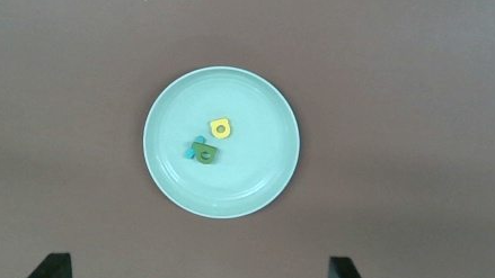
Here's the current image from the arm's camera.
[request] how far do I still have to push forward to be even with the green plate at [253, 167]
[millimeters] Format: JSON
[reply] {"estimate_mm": 409}
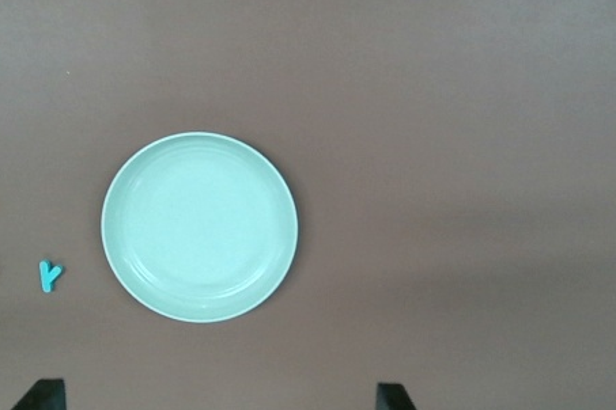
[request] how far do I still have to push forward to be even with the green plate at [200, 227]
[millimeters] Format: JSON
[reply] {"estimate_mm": 393}
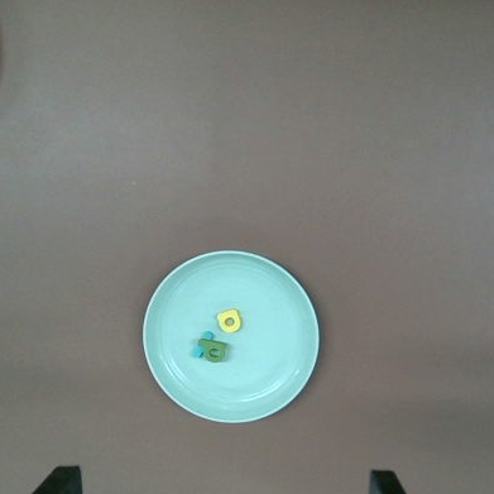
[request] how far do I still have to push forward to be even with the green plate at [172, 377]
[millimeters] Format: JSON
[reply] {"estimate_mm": 407}
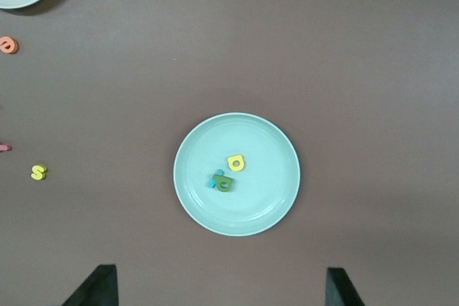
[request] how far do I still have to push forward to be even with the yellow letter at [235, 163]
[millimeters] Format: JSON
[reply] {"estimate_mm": 410}
